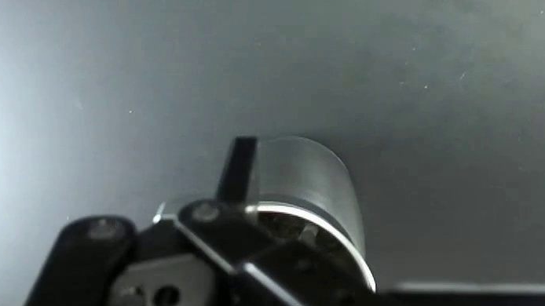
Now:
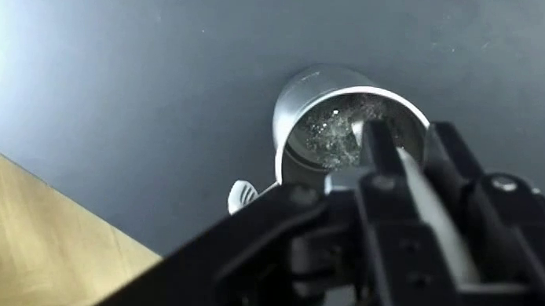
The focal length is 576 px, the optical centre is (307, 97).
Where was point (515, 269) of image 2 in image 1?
on the gripper
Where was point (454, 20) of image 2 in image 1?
[420, 52]
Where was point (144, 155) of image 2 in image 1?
hidden
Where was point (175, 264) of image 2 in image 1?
on the gripper
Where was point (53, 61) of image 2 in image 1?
out of view
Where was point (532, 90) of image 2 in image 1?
[531, 119]
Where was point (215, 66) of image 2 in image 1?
[150, 149]
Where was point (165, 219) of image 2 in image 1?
out of view
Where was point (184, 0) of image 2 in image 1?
[104, 79]
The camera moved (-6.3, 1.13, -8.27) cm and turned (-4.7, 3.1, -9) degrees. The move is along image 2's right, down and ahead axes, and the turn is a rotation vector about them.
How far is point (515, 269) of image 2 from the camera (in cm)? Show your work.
In image 1: it moves with the camera, so can't triangulate
Depth: about 10.2 cm
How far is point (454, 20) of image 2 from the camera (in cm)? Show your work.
In image 1: (420, 52)
Lens distortion: small
With the camera's turn undone = (420, 52) rotated by (4.7, -3.1, 9) degrees = (398, 21)
Shift in x = 398 - 454 = -56 px
Pixels from centre = 398 - 307 = 91 px
Depth = (focal length * move right - pixels from centre * move ahead) / shift = (576 * (-6.3) - 91 * (-8.27)) / (-56) = (-3628.8 - (-752.57)) / (-56) = -2876.23 / (-56) = 51.4 cm
